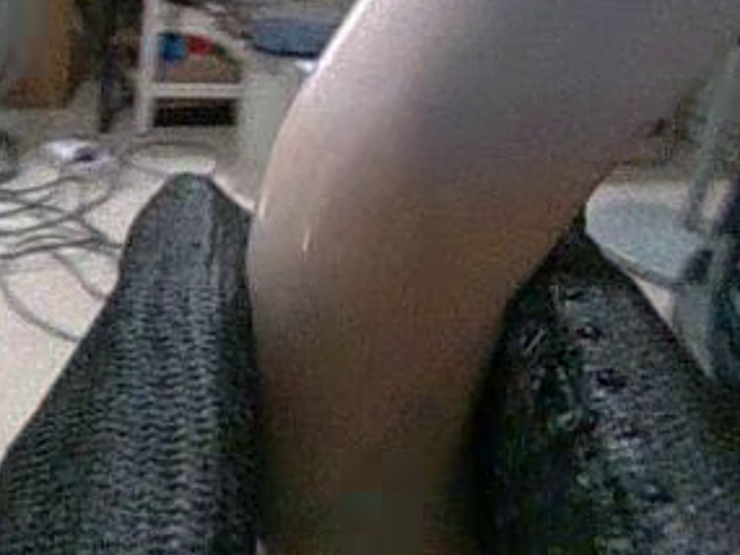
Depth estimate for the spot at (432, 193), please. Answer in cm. 7.3
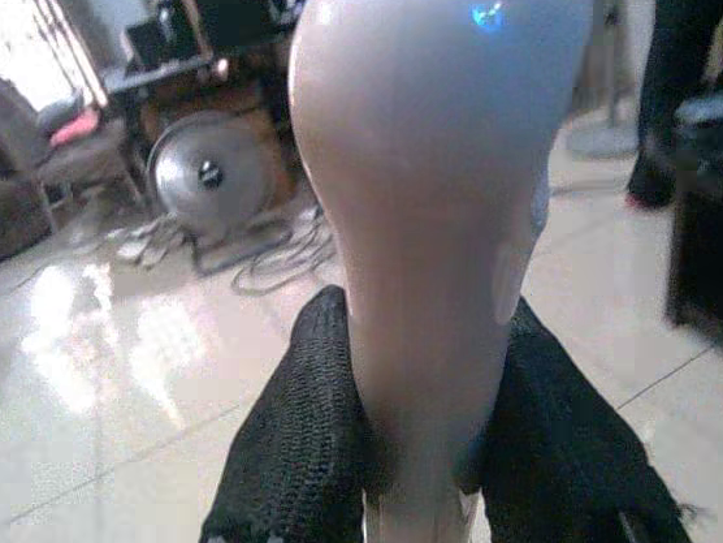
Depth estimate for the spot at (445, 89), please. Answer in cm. 6.8
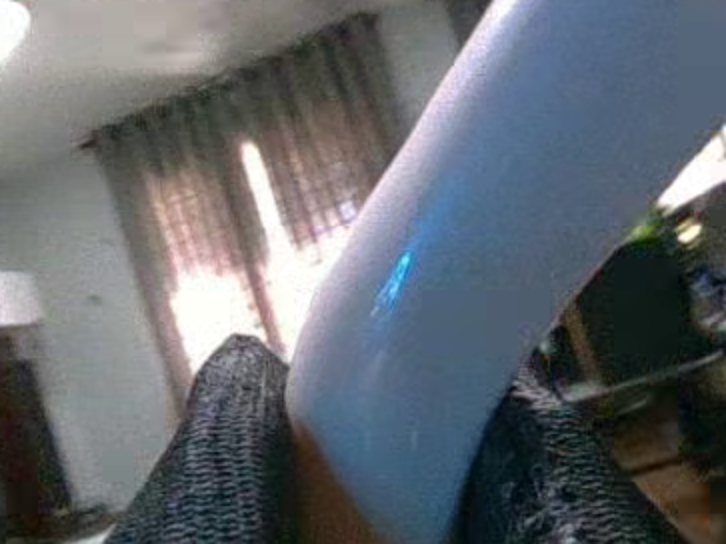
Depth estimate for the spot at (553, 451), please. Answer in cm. 7.5
